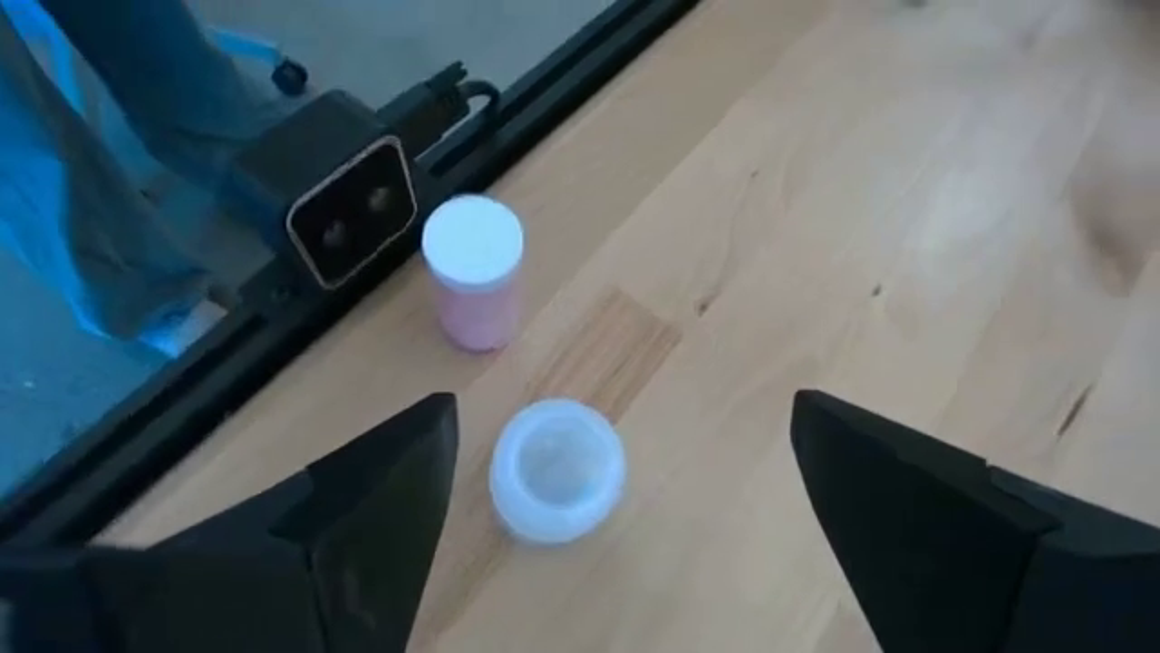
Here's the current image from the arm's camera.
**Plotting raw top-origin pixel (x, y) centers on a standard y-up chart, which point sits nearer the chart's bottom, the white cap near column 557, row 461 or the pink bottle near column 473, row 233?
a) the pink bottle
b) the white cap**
a) the pink bottle

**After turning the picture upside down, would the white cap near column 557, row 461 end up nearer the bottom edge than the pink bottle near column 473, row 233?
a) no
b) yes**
a) no

